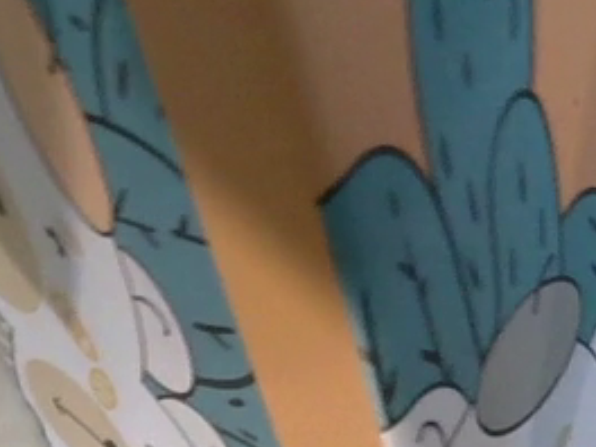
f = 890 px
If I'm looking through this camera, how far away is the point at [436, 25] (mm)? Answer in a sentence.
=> Relative to the camera, the point at [436, 25] sits at a depth of 68 millimetres.
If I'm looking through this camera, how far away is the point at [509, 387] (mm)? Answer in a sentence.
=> Relative to the camera, the point at [509, 387] sits at a depth of 85 millimetres.
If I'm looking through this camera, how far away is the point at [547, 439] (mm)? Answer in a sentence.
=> Relative to the camera, the point at [547, 439] sits at a depth of 94 millimetres.
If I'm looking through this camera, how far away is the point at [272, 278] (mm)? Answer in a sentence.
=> Relative to the camera, the point at [272, 278] sits at a depth of 69 millimetres.
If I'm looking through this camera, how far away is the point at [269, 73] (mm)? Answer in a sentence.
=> Relative to the camera, the point at [269, 73] sits at a depth of 60 millimetres.
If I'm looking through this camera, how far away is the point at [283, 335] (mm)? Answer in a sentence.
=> Relative to the camera, the point at [283, 335] sits at a depth of 72 millimetres.
